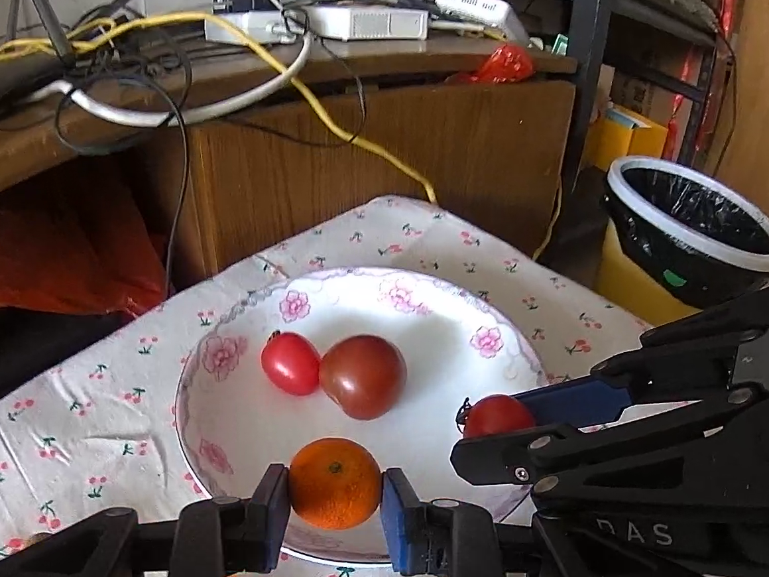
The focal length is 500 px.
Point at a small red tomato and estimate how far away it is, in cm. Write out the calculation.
Location: (290, 362)
Edge pixels: (289, 394), (291, 332)
Size in pixels = sqrt((291 - 289)^2 + (394 - 332)^2) = 62 px
True size: about 3.0 cm
Distance = focal length * true size / size in pixels = 500 * 3.0 / 62 = 24.2 cm
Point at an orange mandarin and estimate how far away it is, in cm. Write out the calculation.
Location: (335, 483)
Edge pixels: (335, 438), (335, 530)
Size in pixels = 530 - 438 = 92 px
True size: about 2.8 cm
Distance = focal length * true size / size in pixels = 500 * 2.8 / 92 = 15.2 cm
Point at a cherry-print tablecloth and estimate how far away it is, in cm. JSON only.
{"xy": [35, 434], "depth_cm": 22.4}
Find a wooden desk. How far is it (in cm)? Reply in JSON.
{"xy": [400, 122], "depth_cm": 35.2}
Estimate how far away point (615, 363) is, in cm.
14.1
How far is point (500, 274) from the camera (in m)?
0.33
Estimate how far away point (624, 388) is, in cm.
13.8
